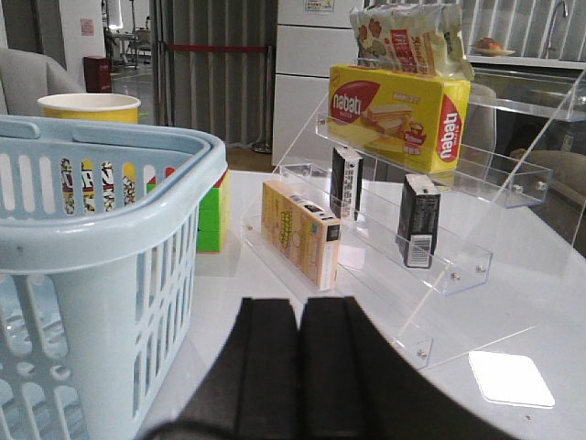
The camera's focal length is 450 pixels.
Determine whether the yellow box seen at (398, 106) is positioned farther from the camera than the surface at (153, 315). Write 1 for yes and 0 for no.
1
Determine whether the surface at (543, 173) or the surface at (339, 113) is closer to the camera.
the surface at (543, 173)
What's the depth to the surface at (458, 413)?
around 0.074 m
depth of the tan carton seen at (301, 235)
around 0.517 m
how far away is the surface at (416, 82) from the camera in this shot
around 0.453 m
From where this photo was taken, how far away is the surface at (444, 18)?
around 0.468 m
